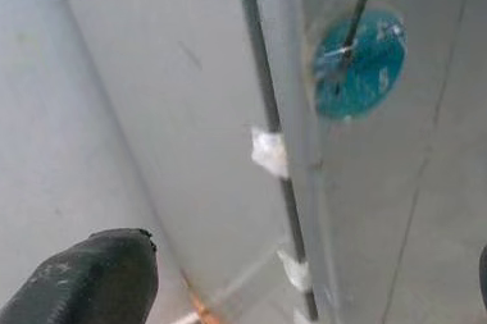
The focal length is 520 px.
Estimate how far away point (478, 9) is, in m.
0.36
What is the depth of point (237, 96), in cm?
33.5
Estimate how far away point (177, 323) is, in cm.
97.1
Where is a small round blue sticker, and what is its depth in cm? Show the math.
Location: (355, 78)
Opposite edges: (358, 26), (358, 115)
Size in pixels = 115 - 26 = 89 px
Actual size ~ 5.5 cm
Distance = focal length * actual size / size in pixels = 520 * 5.5 / 89 = 32.1 cm
